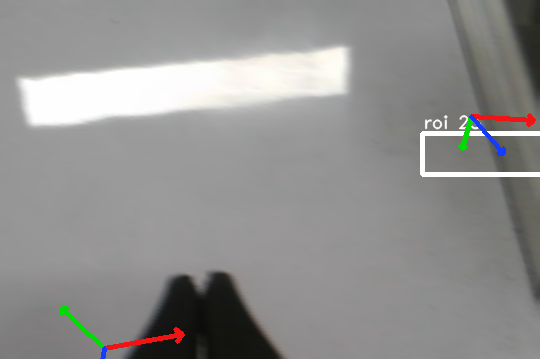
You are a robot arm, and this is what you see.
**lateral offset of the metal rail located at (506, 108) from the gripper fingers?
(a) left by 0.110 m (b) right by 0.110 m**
(b) right by 0.110 m

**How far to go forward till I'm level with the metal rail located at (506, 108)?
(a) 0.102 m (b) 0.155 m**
(a) 0.102 m

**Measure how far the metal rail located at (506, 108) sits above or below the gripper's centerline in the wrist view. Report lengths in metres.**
up by 0.013 m

